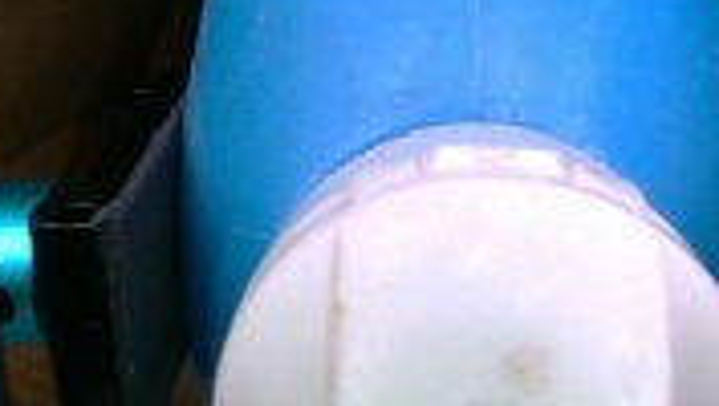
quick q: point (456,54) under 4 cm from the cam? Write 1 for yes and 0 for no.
0

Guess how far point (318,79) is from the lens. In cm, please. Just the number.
7.7

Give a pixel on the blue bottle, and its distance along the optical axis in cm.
(465,10), 7.5 cm

